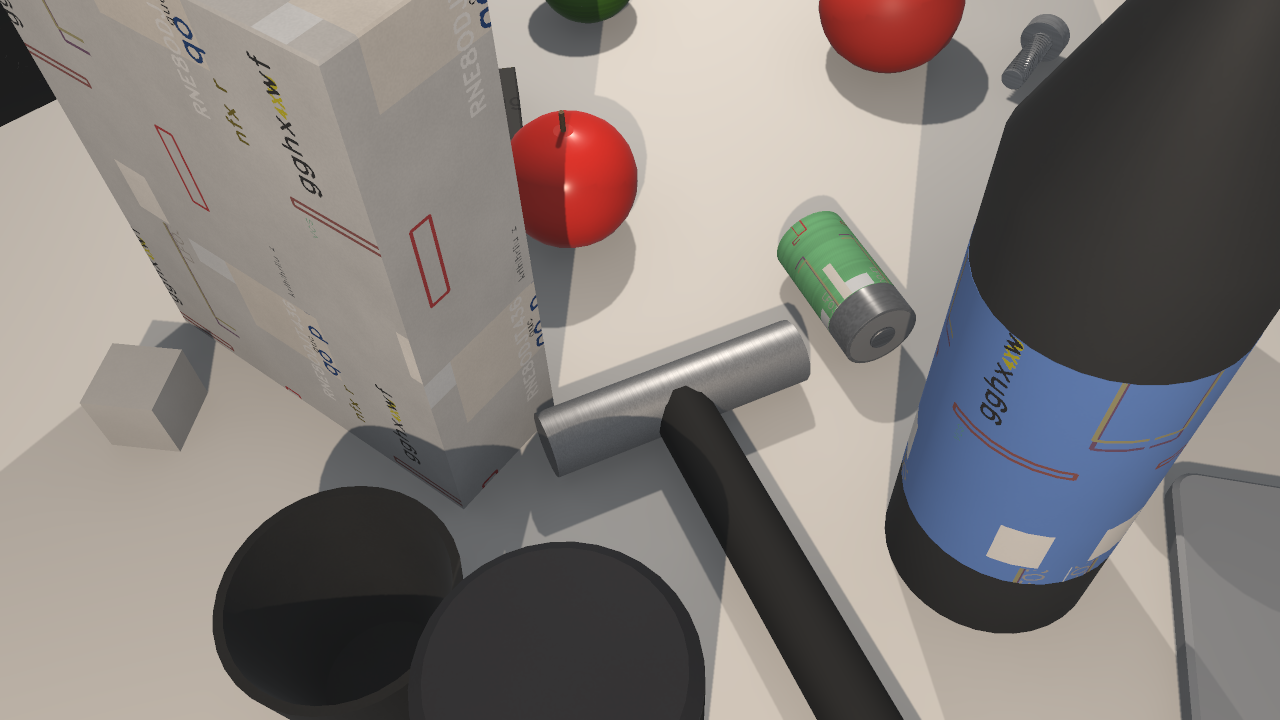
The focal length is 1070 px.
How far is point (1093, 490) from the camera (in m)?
0.300
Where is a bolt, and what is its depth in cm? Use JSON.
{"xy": [1036, 48], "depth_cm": 55.2}
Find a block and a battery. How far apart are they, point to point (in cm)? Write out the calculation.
Block: pixel (145, 397), depth ~ 41.8 cm
Battery: pixel (845, 287), depth ~ 43.9 cm
Gap across the image ~ 28.1 cm
Depth gap = 43.9 - 41.8 = 2.1 cm
Straight-line distance = sqrt(gap across the image**2 + depth gap**2) = sqrt(28.1**2 + 2.1**2) = 28.2 cm
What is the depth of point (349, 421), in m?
0.430
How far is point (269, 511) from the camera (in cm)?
41.9
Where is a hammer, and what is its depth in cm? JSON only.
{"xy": [731, 497], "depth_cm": 38.8}
